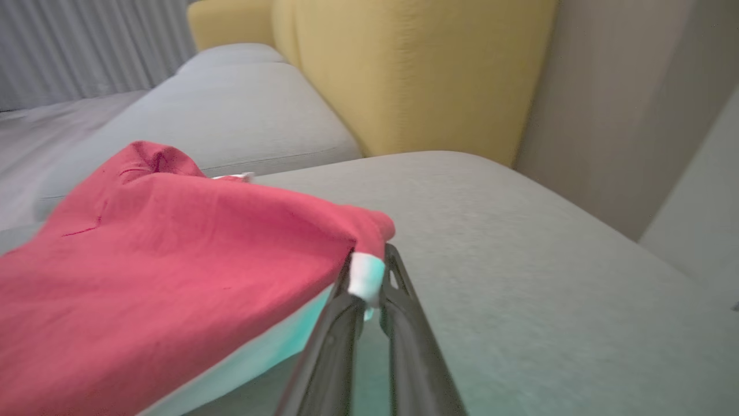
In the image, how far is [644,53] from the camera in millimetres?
383

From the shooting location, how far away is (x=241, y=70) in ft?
3.301

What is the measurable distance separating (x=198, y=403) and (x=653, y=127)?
25.41 inches

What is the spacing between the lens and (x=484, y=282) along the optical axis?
0.193m

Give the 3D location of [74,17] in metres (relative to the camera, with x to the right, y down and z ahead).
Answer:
(-2.571, -1.862, 2.285)

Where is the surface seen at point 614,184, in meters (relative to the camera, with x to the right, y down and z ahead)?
(0.423, -0.082, 0.481)

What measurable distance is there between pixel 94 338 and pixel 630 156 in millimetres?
649

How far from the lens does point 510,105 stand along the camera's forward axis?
0.526 meters

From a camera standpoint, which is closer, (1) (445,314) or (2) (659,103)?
(1) (445,314)

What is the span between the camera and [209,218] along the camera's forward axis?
0.442 feet

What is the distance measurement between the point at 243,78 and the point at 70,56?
2.988 meters

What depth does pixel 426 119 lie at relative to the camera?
0.493 metres

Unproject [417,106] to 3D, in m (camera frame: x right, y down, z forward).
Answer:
(0.081, -0.211, 0.481)

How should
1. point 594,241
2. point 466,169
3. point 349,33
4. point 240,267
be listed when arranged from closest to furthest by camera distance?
point 240,267 → point 594,241 → point 466,169 → point 349,33

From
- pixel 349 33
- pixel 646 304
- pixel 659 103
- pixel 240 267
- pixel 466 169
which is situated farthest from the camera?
pixel 349 33

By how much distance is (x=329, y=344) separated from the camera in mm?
67

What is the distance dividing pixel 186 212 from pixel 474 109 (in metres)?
0.504

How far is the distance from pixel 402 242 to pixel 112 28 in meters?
3.700

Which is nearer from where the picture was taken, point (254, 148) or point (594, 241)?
point (594, 241)

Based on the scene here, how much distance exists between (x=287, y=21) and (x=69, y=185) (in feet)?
4.311

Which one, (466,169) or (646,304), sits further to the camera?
(466,169)

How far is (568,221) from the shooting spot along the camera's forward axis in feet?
0.862

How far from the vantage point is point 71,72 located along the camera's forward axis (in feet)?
8.131
